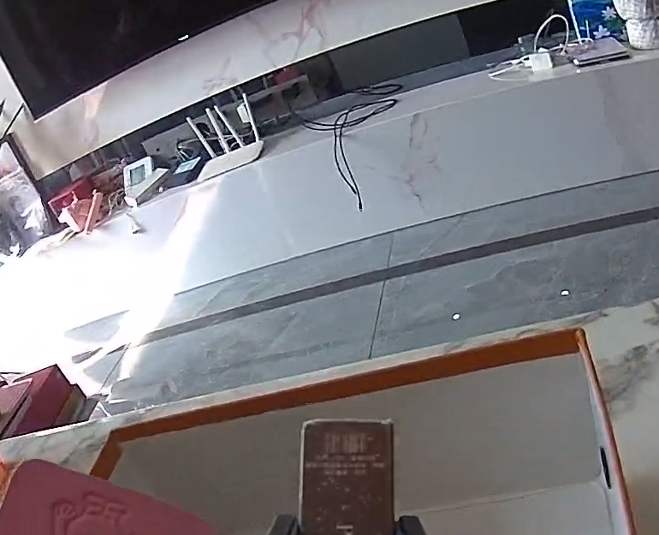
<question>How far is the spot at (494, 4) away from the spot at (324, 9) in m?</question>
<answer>Around 0.47m</answer>
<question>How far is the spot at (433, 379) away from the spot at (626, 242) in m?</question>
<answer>Around 1.14m</answer>
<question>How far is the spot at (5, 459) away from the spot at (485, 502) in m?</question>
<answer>Around 0.57m</answer>
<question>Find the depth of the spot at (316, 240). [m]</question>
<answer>Around 1.80m</answer>
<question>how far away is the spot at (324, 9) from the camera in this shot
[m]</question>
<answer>Around 1.72m</answer>
